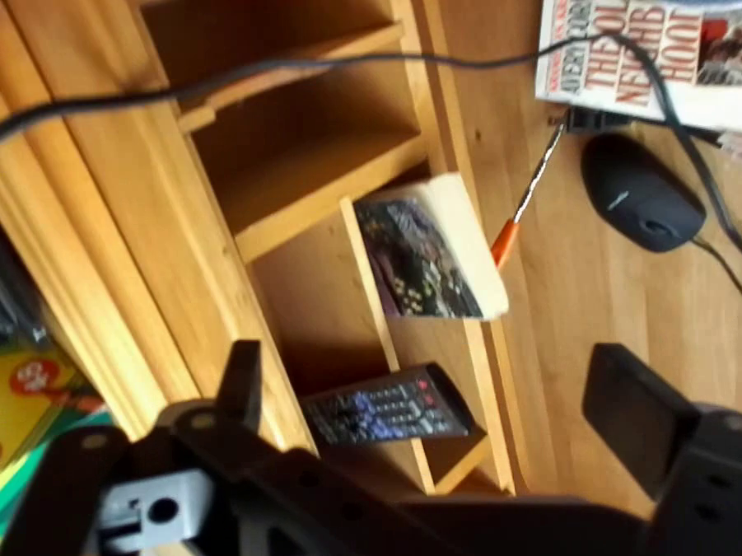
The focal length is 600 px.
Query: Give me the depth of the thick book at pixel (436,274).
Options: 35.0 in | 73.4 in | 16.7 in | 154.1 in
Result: 16.7 in
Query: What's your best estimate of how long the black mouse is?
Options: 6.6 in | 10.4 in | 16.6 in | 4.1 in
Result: 4.1 in
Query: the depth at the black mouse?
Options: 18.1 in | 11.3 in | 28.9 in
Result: 18.1 in
